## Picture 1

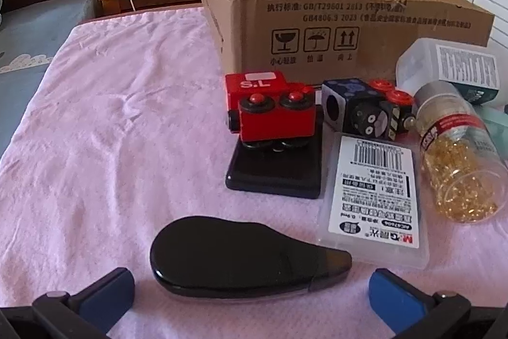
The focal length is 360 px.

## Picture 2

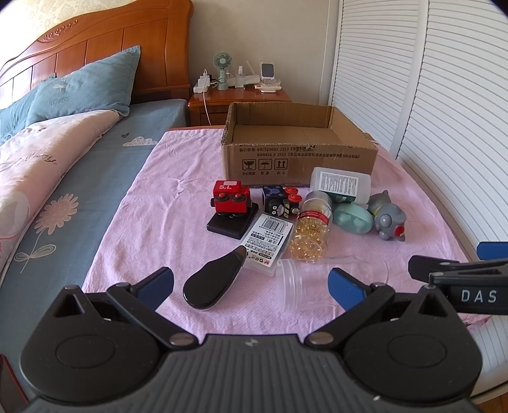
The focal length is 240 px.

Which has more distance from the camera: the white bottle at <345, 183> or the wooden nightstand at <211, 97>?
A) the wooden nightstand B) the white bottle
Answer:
A
